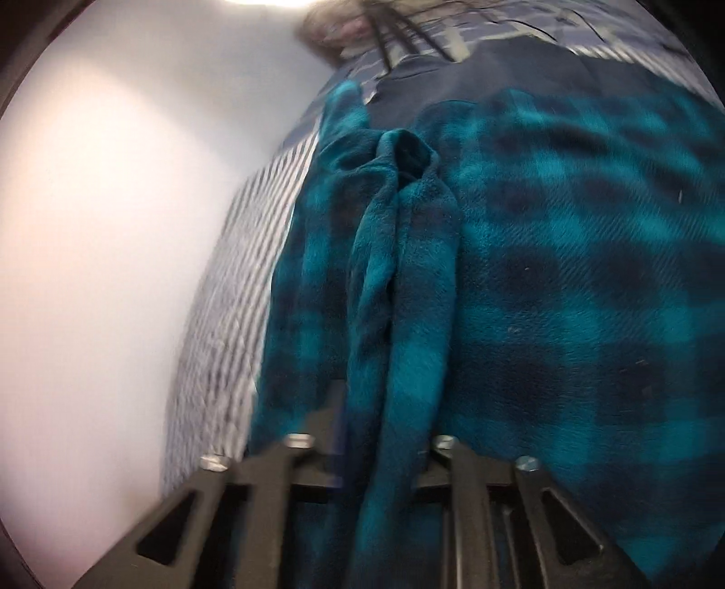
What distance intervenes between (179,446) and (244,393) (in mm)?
218

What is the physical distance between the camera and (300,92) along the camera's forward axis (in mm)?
565

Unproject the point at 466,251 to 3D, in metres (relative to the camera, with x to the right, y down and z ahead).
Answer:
(0.045, -0.027, 0.116)

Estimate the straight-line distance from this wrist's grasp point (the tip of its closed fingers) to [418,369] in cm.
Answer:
4.8

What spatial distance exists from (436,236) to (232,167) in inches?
20.81

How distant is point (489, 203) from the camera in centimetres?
11.6

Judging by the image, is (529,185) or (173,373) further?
(173,373)

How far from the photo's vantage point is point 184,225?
404mm

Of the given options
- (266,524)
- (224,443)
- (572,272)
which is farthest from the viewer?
(224,443)

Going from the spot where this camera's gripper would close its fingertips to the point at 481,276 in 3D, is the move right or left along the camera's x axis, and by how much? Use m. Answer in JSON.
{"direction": "right", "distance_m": 0.048}

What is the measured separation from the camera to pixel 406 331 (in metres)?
0.093

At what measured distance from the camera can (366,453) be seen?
0.280 feet

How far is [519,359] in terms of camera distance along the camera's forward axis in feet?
0.304

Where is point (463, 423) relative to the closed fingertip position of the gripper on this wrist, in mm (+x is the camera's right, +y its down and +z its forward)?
(37, 6, -31)

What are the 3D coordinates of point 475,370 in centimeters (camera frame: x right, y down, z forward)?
(4.3, 2.2, 10.2)

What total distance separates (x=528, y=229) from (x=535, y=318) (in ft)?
0.130

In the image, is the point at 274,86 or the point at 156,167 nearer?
the point at 156,167

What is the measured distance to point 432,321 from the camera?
9.3 centimetres

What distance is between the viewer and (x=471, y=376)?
103mm

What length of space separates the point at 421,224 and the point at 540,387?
0.078 metres

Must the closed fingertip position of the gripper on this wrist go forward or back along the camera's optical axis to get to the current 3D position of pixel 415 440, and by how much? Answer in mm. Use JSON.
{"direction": "back", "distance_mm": 50}

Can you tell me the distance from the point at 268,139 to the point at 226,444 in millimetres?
598

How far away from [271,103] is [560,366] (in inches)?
28.76

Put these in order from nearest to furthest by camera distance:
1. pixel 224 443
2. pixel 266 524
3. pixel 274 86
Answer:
pixel 266 524 < pixel 224 443 < pixel 274 86

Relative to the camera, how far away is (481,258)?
0.111m

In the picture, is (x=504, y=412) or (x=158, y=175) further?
(x=158, y=175)

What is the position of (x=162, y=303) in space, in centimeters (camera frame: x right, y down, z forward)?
(-33.7, -1.6, 38.3)
